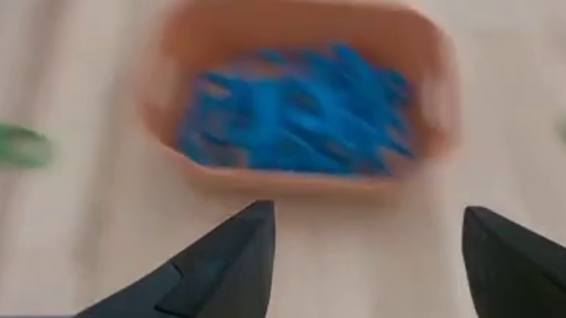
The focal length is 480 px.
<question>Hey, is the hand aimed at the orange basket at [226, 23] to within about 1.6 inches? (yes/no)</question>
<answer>No.</answer>
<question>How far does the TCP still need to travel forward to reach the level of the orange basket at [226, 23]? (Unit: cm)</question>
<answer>Close to 18.8 centimeters.</answer>
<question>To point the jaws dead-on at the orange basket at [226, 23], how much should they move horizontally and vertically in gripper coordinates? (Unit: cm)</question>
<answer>You'd move 7.0 centimeters to the left and 2.0 centimeters up.</answer>
